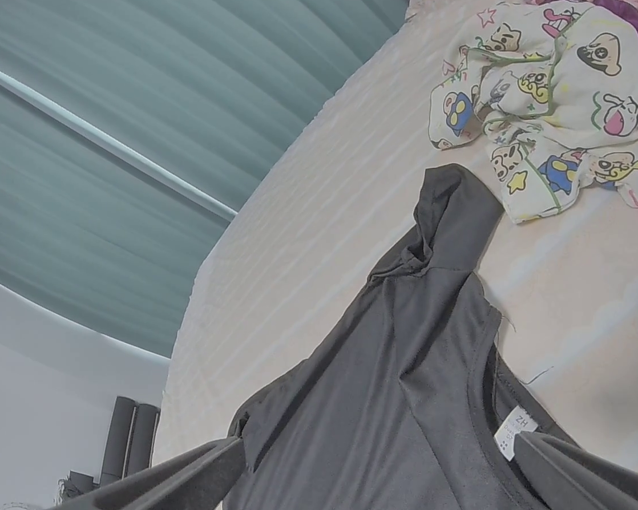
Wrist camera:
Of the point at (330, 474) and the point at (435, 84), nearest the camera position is the point at (330, 474).
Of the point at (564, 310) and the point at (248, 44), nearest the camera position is the point at (564, 310).
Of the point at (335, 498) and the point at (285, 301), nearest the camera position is the point at (335, 498).
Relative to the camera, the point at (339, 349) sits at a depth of 32.6 cm.
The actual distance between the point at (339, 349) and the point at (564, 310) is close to 23.6 cm.
